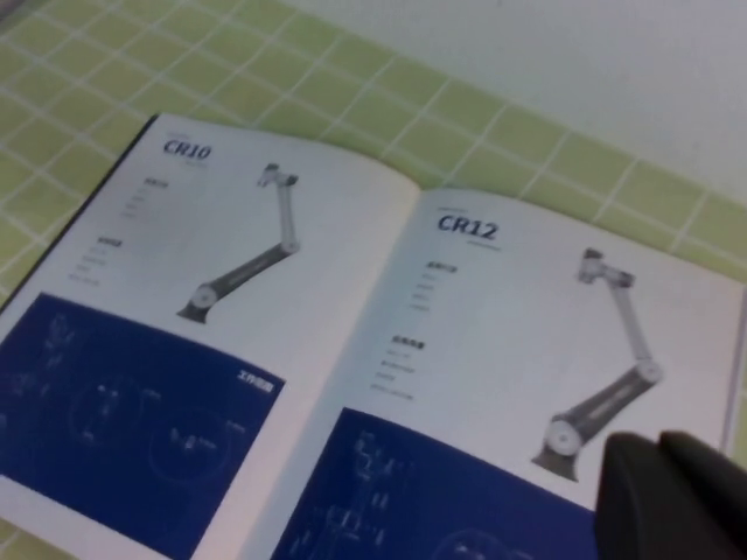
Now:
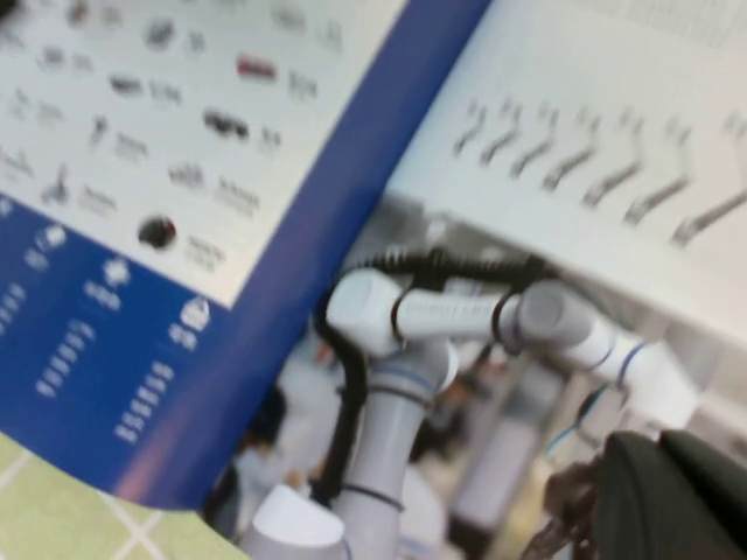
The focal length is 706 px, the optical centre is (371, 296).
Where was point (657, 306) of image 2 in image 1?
[474, 458]
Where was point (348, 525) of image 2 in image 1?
out of view
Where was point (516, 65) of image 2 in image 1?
[387, 330]
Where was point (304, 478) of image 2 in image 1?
out of view
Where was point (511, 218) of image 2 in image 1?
[391, 414]
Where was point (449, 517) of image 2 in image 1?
out of view
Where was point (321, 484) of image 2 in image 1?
out of view
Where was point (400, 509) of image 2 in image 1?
out of view
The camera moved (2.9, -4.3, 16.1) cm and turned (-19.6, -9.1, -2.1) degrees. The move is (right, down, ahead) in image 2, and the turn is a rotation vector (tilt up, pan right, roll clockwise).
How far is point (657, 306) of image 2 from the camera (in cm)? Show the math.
Same point in image 1: (474, 458)
Lens distortion: small
With the camera's turn undone = (474, 458) rotated by (19.6, 9.1, 2.1) degrees = (588, 220)
Disparity in y = 220 − 306 = -86 px
Pixels from centre = 220 − 296 = -76 px
Depth = (focal length × move down − pixels from centre × move ahead) ÷ disparity = (706 × (-4.3) − (-76) × 16.1) ÷ (-86) = (-3035.8 − (-1223.6)) ÷ (-86) = -1812.2 ÷ (-86) = 21.1 cm
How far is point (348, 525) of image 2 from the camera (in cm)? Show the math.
Same point in image 1: out of view, so can't triangulate
Depth ≈ 20.5 cm
